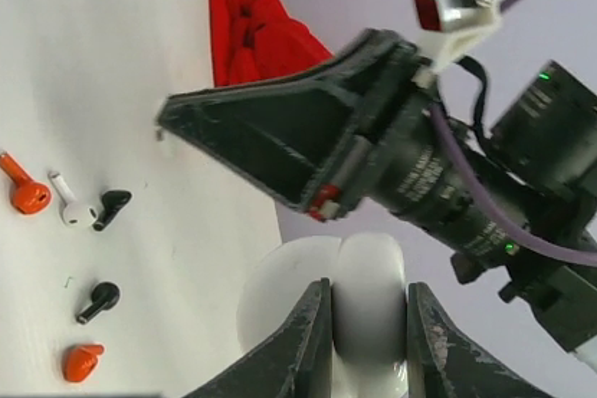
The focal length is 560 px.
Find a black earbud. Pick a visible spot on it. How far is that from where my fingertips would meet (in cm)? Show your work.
Where the fingertips would meet: at (369, 291), depth ≈ 14.9 cm
Black earbud: at (112, 210), depth ≈ 34.1 cm
Ahead = object depth − fingertip depth = 34.1 − 14.9 = 19.2 cm
Right of the fingertips ≈ -16.0 cm
Down from the fingertips ≈ -2.4 cm
Total distance = √(ahead² + right² + down²) = √(19.2² + (-16.0)² + (-2.4)²) = 25.1 cm
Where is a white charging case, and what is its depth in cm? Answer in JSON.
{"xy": [281, 295], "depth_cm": 16.0}
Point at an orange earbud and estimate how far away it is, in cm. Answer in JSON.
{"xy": [23, 193], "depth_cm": 26.2}
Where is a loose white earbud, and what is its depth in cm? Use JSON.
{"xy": [75, 206], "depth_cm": 30.2}
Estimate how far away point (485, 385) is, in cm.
8.1
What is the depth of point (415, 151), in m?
0.292
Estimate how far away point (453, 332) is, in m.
0.106
